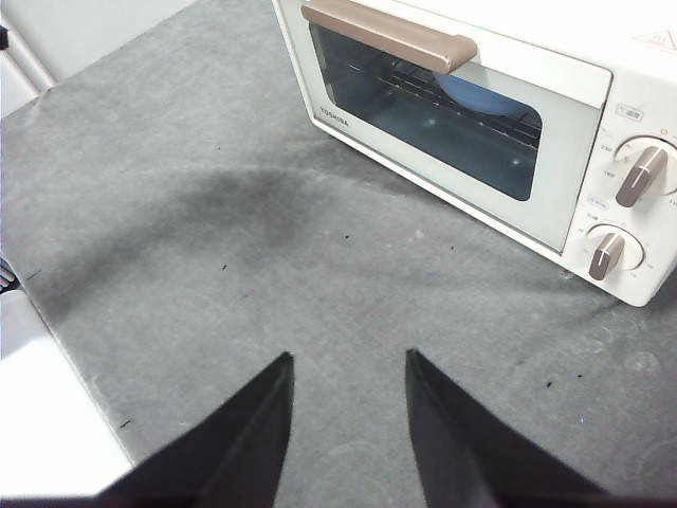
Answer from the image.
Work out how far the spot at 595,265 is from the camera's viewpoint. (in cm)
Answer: 31.5 cm
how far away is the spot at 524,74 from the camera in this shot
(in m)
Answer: 0.276 m
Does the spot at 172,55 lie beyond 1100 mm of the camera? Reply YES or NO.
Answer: NO
